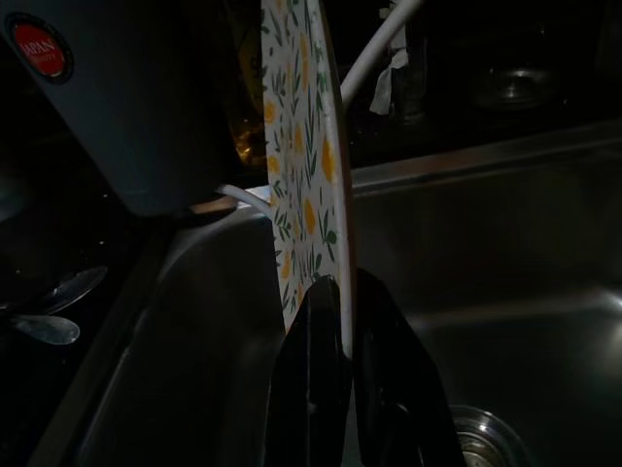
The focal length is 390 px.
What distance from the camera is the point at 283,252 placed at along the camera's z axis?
19.2cm

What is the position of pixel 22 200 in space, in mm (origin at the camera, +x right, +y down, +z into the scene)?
(-343, -28, 466)

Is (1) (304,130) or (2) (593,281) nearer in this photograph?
(1) (304,130)

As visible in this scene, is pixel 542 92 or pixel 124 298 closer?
pixel 124 298

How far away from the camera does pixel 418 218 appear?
0.366 m

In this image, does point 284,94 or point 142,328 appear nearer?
point 284,94

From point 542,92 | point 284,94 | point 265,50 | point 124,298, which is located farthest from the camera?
point 542,92

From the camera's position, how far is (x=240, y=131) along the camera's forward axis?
383 mm

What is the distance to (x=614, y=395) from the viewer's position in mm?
356

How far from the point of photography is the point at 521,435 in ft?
1.162

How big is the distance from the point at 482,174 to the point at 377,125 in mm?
117

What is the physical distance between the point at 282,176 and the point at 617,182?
0.311 metres

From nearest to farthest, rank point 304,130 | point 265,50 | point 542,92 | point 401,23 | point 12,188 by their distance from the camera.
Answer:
point 304,130, point 265,50, point 401,23, point 542,92, point 12,188

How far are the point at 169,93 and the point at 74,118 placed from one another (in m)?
0.075

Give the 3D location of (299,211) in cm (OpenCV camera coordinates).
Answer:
(-0.4, -0.5, 14.7)

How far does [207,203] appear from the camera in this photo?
0.397 m

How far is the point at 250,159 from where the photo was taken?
1.291 ft

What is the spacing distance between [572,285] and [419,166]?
0.211m

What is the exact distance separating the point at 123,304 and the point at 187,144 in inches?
5.85

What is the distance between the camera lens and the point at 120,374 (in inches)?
11.77

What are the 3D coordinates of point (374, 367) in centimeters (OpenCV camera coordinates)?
(1.1, 2.5, 6.8)

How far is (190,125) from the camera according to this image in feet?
1.157

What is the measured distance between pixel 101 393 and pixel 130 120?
20.8 centimetres
